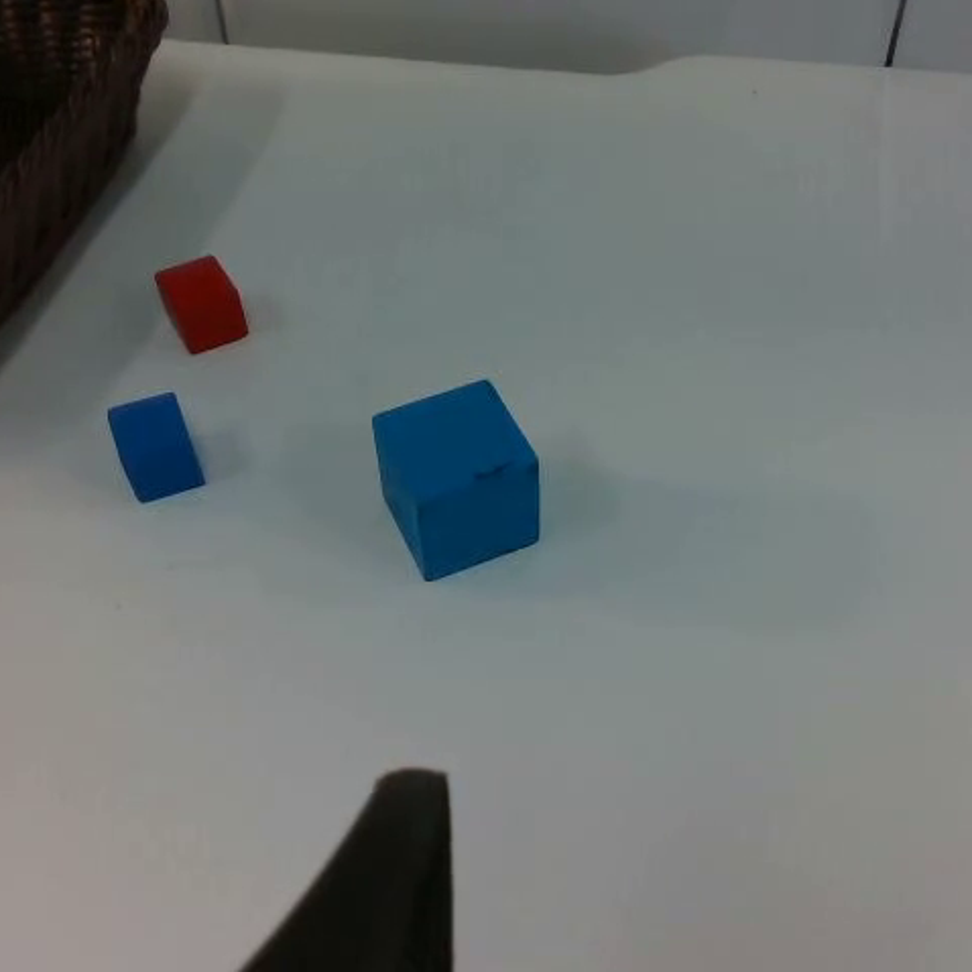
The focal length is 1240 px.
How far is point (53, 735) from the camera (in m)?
0.442
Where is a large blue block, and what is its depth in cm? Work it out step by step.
Position in the image: (456, 478)
Edges: (433, 395), (488, 561)
Size in the image = √((488 − 433)² + (561 − 395)²) = 175 px
Physical size ≈ 6.8 cm
Distance = focal length × physical size / size in the image = 1240 × 6.8 / 175 = 48.2 cm
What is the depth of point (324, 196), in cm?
64.9
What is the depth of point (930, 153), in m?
0.665
